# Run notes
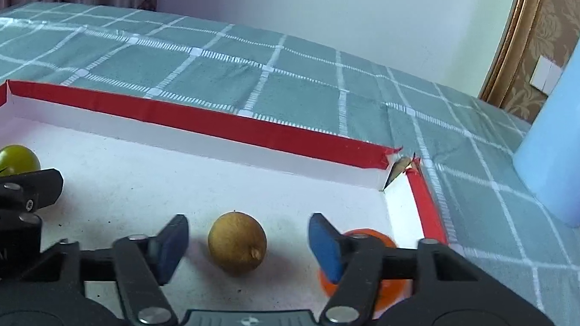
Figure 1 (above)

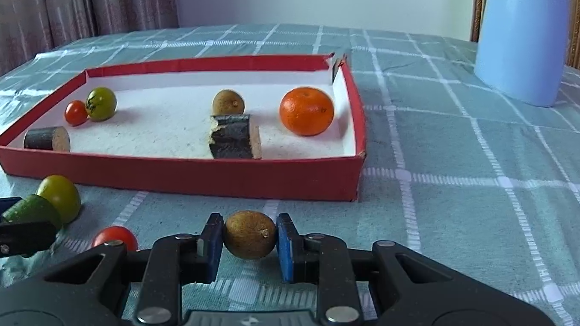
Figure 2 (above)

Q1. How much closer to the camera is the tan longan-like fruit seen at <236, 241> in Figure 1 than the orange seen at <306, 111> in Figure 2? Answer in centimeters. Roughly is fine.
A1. 10

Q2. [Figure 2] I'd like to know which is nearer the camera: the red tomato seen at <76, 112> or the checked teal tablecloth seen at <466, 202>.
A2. checked teal tablecloth

